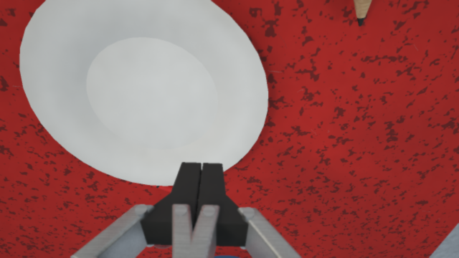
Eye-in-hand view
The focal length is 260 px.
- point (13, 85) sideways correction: left: 0.162 metres
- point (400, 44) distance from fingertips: 0.182 metres
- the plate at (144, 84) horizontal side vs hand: left
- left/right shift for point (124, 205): left: 0.112 metres
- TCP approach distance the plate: 0.098 metres
